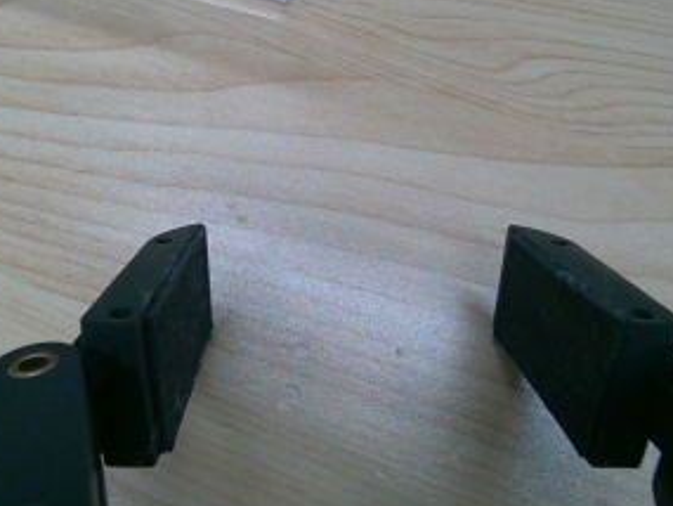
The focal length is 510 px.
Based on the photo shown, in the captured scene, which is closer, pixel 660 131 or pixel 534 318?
pixel 534 318

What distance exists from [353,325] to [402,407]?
1.9cm

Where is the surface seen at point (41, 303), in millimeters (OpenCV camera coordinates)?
(-63, 11, 105)

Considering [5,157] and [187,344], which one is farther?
[5,157]

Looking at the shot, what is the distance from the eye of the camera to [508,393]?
10.1 cm

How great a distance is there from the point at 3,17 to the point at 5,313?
0.10 m

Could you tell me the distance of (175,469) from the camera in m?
0.09

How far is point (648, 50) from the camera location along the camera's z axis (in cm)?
15.1

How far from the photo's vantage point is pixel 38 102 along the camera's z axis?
0.429ft

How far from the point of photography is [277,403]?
3.85 inches

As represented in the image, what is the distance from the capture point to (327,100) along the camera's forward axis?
5.35 inches

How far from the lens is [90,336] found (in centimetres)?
6.1

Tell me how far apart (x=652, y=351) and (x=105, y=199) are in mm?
110

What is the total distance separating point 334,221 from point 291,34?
0.07 m

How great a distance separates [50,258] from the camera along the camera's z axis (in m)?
0.11

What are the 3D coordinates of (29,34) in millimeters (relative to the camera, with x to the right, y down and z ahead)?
(-90, -64, 143)

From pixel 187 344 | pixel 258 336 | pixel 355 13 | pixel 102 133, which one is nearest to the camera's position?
pixel 187 344

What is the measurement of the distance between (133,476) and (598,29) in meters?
0.17

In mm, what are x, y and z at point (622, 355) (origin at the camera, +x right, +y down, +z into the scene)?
(36, 13, 66)

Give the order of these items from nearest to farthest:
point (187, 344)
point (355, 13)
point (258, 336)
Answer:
point (187, 344) → point (258, 336) → point (355, 13)

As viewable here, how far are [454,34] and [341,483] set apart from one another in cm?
12.6

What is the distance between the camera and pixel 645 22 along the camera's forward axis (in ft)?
0.52

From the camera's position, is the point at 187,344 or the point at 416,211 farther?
the point at 416,211
